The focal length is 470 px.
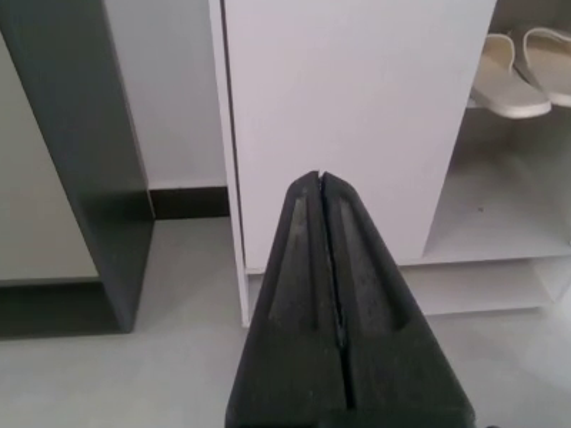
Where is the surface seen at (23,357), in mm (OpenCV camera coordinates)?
(-395, 216, 696)

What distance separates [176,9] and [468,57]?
42.1 cm

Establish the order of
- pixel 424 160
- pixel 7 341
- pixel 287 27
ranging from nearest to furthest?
pixel 287 27 → pixel 424 160 → pixel 7 341

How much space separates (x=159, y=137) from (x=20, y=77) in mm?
377

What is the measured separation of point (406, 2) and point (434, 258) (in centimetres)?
36.6

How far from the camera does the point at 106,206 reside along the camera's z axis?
632mm

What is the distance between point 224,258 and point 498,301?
1.529ft

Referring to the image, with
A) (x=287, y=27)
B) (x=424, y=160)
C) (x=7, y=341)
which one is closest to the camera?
(x=287, y=27)

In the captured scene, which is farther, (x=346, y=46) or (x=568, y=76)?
(x=568, y=76)

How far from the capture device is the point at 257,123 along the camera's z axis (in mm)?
479

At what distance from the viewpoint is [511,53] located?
59.0 centimetres

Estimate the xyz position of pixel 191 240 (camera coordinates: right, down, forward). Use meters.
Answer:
(-0.176, 0.050, 0.876)

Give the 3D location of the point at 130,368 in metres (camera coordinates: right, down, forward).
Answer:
(-0.229, 0.229, 0.688)

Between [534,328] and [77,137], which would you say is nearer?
[77,137]

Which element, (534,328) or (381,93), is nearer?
(381,93)

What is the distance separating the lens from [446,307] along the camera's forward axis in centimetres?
73.7

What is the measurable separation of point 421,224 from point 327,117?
0.212 metres

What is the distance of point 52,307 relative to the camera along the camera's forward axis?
2.357ft

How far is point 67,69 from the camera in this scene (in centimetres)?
51.6

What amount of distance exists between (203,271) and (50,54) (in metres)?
0.449

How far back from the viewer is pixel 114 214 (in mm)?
673

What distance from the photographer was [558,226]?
0.688 meters

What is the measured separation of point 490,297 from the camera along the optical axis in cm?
74.8
